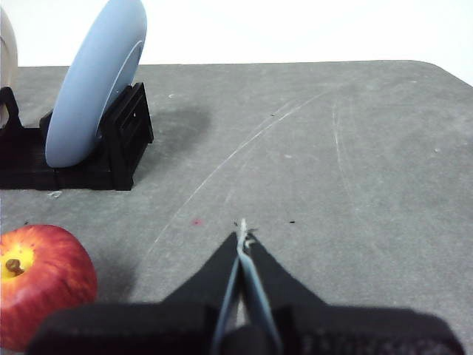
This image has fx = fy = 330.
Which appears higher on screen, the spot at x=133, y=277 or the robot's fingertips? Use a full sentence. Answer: In the photo, the robot's fingertips appear higher than the spot at x=133, y=277.
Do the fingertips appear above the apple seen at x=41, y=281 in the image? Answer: Yes.
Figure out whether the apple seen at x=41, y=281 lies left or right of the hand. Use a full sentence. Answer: Compared with the jaws, the apple seen at x=41, y=281 is off to the left.
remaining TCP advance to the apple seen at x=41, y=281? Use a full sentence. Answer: Ignoring sideways offset, the apple seen at x=41, y=281 is ahead of the fingertips along the gripper's axis by 0.038 metres.
